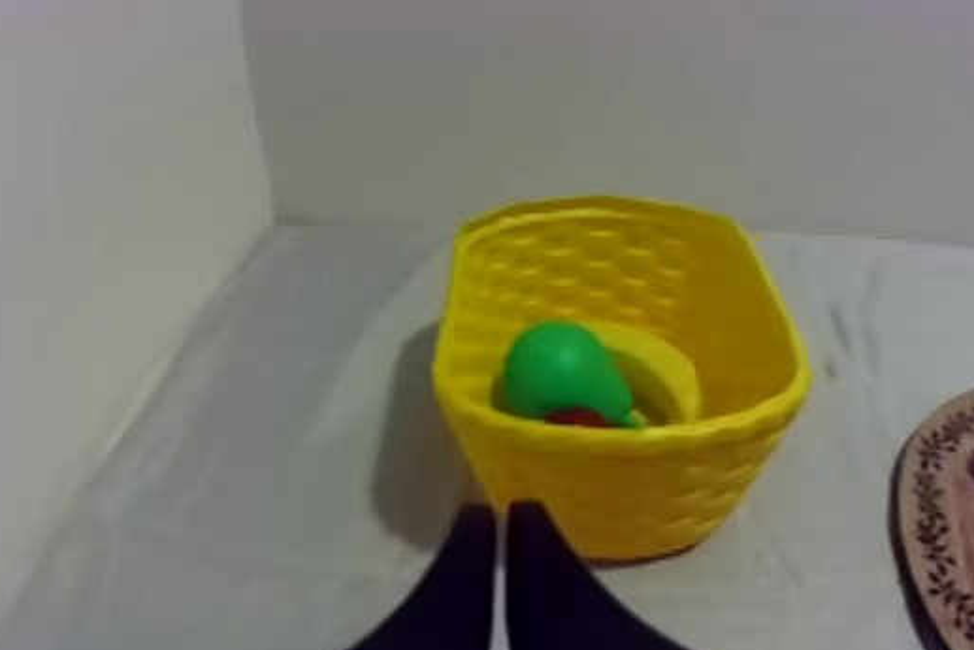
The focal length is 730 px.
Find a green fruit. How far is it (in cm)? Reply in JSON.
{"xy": [560, 375], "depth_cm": 43.3}
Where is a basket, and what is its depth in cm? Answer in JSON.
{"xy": [639, 264], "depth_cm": 50.5}
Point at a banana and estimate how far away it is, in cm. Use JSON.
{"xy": [658, 370], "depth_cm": 46.5}
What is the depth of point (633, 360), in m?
0.474
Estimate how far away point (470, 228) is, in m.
0.477
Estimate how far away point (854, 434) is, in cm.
44.2
